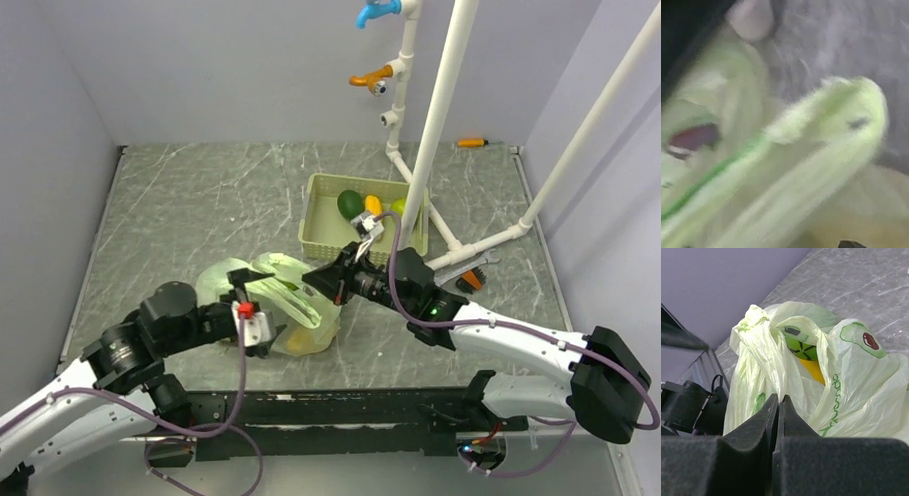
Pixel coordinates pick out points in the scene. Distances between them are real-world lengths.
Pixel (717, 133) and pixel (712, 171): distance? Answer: About 21 mm.
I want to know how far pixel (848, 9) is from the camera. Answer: About 458 mm.
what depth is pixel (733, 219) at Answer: About 186 mm.
